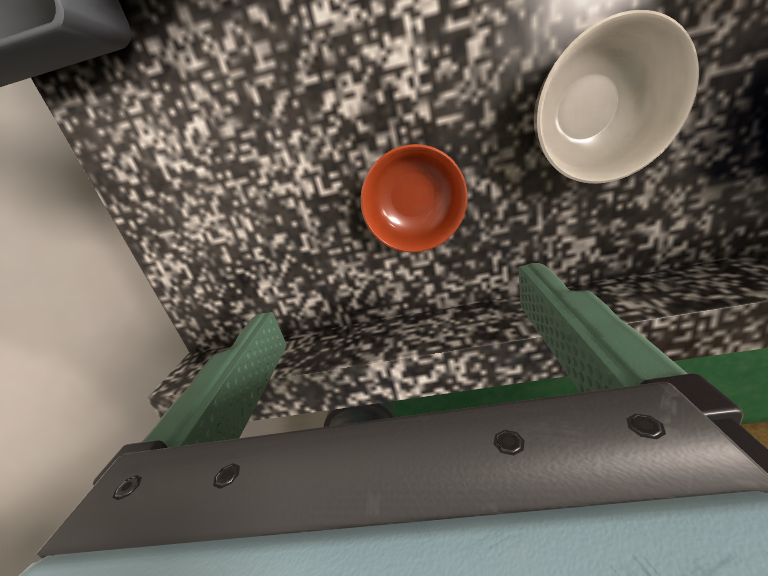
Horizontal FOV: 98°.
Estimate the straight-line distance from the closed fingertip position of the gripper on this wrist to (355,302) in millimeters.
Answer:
139

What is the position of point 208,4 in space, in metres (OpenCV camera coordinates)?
(-0.107, -0.172, 0.202)

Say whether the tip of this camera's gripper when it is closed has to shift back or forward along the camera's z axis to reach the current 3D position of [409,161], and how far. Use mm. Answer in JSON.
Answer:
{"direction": "forward", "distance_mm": 75}

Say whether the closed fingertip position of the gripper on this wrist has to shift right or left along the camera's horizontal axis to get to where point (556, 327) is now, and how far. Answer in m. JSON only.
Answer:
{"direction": "right", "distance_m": 0.052}

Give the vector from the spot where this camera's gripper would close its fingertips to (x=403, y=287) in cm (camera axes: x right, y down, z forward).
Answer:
(1.2, -1.0, 12.7)

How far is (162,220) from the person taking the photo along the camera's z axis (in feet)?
0.861

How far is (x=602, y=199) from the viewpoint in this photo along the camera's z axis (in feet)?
0.797

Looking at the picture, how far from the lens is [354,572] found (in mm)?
42

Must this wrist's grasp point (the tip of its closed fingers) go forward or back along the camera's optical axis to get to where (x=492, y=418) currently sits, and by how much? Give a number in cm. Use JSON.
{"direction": "back", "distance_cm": 9.3}

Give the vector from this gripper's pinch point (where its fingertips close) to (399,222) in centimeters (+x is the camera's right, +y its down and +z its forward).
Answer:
(0.7, -5.8, 9.4)

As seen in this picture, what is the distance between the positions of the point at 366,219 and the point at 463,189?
0.217 ft

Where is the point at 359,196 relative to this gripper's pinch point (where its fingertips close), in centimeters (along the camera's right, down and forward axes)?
(-2.3, -7.8, 9.6)

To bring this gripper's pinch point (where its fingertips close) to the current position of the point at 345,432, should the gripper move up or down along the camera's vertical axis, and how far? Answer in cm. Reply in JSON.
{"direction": "down", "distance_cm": 1.8}

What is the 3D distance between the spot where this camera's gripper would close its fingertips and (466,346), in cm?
10.1

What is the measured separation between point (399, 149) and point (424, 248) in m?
0.067

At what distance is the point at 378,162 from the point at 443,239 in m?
0.067

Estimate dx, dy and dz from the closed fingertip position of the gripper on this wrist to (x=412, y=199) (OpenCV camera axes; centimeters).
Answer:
(1.6, -7.4, 8.9)

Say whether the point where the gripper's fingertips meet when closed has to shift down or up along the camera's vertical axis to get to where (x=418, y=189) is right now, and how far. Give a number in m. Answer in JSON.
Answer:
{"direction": "up", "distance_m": 0.080}

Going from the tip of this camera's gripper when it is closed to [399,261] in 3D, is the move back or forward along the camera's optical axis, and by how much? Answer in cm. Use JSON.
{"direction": "forward", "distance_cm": 11.7}

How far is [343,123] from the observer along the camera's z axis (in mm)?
228
